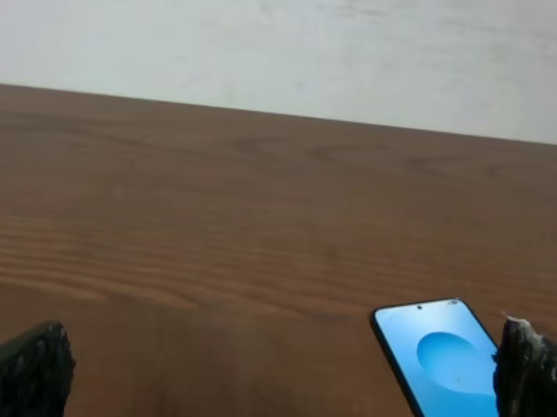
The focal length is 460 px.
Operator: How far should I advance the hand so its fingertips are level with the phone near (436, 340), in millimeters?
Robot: 159 millimeters ahead.
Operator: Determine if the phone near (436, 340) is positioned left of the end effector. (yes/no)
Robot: No
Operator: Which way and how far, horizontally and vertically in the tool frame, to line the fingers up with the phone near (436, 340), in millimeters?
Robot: Shift 95 millimeters right and 151 millimeters down.
